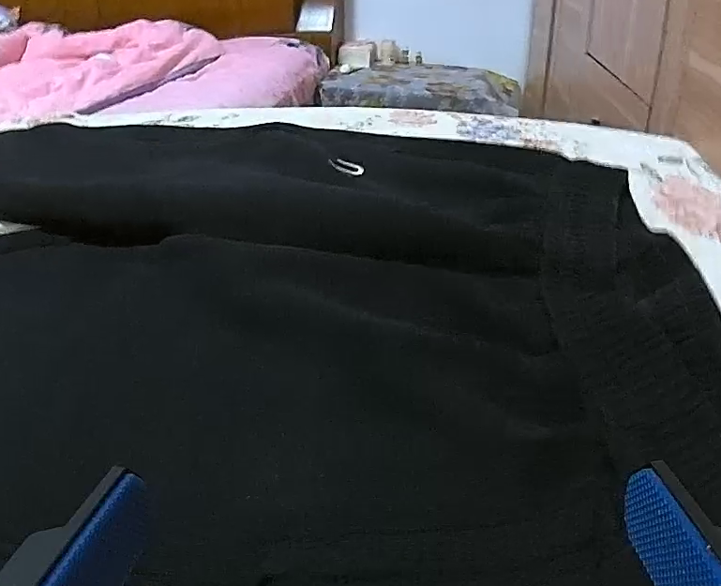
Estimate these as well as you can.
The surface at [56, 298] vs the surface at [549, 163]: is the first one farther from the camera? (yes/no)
no

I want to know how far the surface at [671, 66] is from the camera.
58.5 centimetres

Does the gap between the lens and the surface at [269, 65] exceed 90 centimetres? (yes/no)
yes

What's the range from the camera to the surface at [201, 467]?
21.9 centimetres

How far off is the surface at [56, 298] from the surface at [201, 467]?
16.6 centimetres

